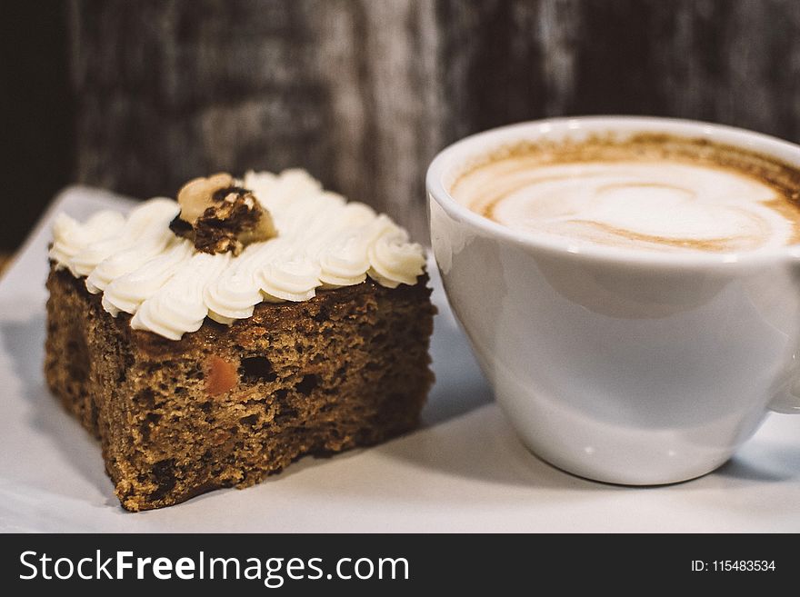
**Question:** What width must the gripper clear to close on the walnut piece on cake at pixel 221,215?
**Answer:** Approximately 23 mm

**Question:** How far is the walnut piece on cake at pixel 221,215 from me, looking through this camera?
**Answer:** Approximately 328 mm

